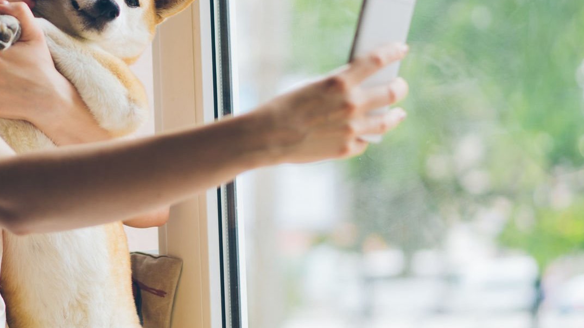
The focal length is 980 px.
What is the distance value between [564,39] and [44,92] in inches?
30.8

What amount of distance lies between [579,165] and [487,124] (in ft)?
0.48

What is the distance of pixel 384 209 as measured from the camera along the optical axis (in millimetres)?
1595

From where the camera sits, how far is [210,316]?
1566 millimetres

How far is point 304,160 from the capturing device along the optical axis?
0.89m

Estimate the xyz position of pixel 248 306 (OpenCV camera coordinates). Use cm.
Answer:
(-7, 24, 163)

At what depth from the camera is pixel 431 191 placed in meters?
1.57

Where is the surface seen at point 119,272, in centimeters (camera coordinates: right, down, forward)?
(-23, 15, 132)

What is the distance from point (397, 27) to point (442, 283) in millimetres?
701

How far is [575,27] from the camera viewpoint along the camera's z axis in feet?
4.93

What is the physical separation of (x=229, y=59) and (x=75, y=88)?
0.44m

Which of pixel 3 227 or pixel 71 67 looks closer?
pixel 3 227

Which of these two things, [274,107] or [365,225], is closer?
[274,107]

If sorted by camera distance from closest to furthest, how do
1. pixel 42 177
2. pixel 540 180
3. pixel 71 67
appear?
1. pixel 42 177
2. pixel 71 67
3. pixel 540 180

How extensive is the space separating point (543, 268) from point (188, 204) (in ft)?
1.79

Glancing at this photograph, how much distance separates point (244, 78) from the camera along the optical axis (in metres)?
1.65

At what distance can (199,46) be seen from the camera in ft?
5.25

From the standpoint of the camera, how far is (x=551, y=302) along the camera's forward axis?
1498 millimetres

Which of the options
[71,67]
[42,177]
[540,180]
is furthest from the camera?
[540,180]

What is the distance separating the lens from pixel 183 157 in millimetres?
883

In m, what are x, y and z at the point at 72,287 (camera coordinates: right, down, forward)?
(-0.28, 0.16, 1.25)

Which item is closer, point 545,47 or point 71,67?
point 71,67

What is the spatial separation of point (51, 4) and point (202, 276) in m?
0.51
